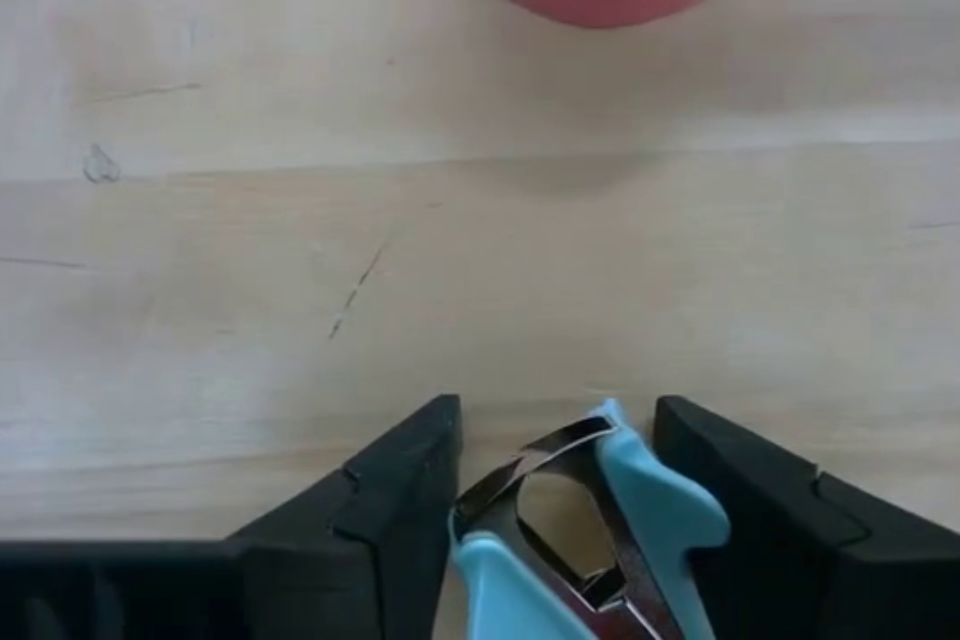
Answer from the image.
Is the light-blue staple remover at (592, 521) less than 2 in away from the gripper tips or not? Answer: yes
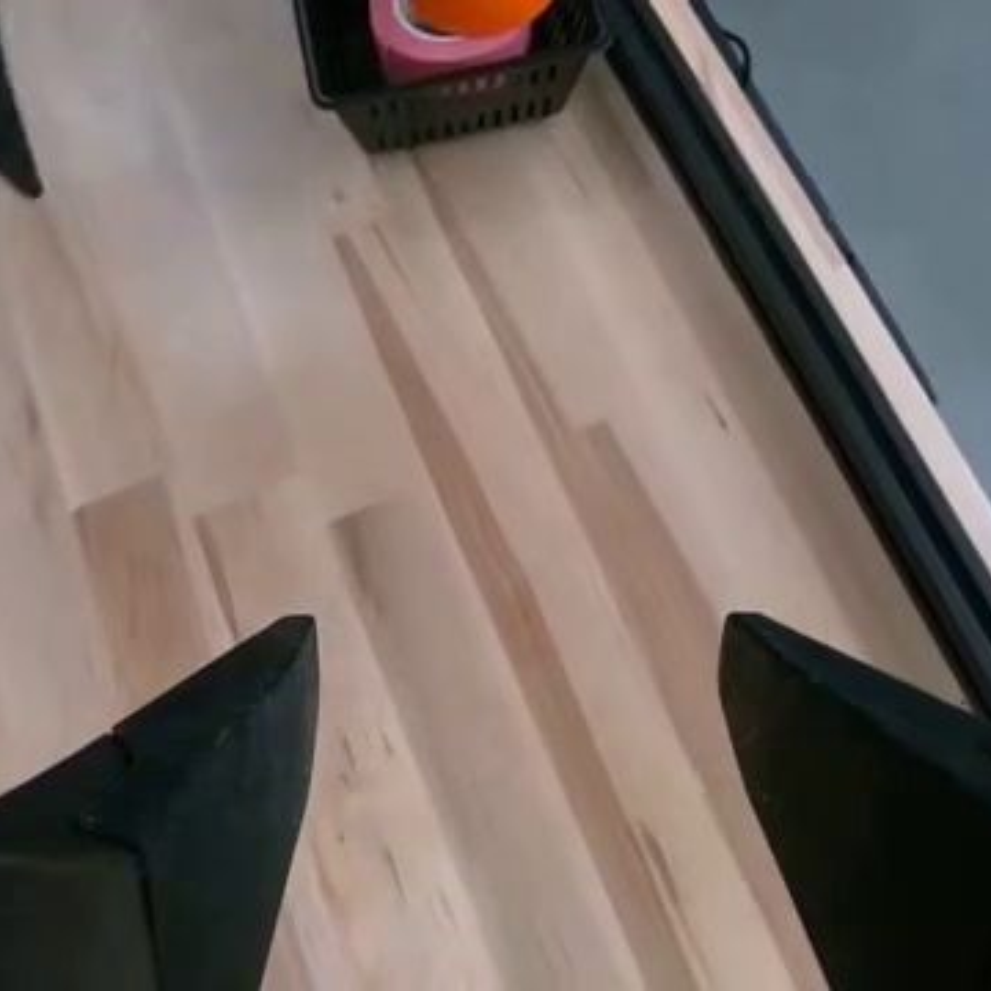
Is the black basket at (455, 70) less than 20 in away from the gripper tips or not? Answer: yes
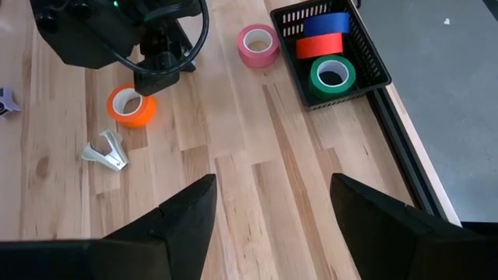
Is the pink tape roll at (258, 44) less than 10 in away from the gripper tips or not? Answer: no
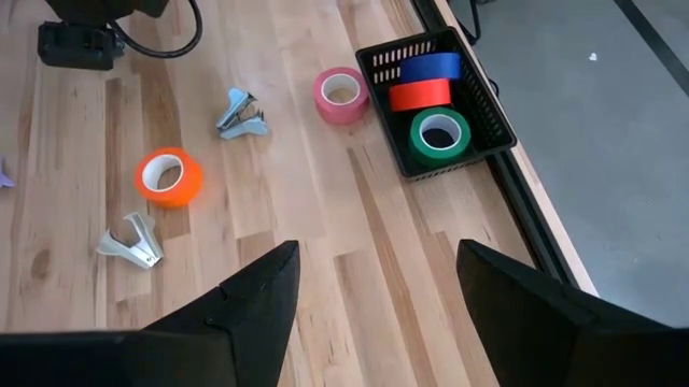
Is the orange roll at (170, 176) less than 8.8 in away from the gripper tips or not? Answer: no
